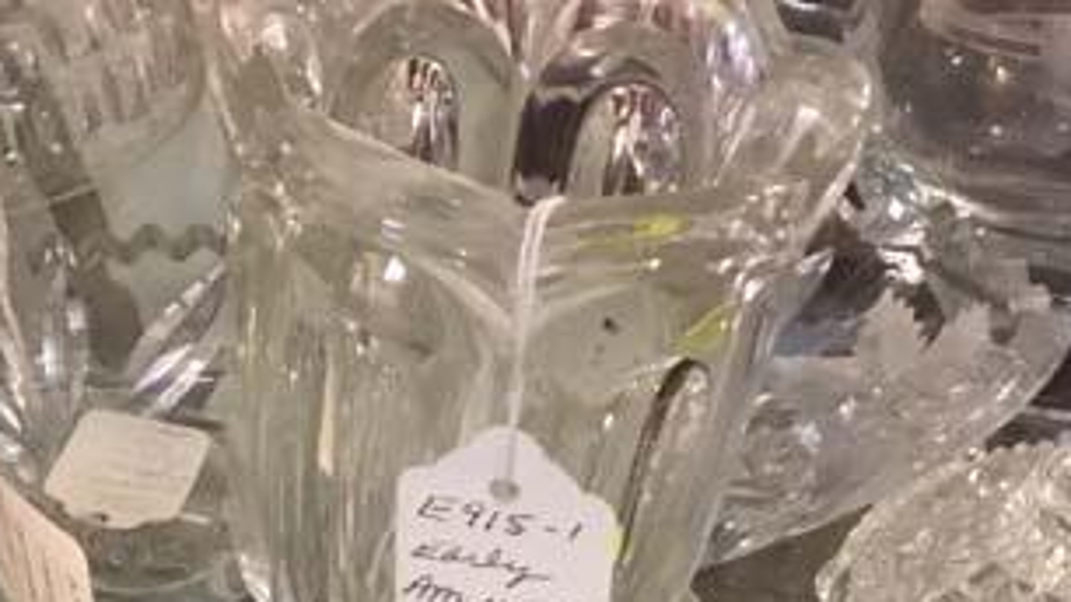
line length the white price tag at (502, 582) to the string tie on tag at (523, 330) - 4.3 cm
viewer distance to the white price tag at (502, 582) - 56.9 cm
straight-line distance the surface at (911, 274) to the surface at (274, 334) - 23.1 cm
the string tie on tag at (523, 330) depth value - 55.0 cm
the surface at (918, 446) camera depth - 72.6 cm
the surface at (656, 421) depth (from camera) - 58.2 cm
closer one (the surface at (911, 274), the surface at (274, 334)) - The surface at (274, 334)
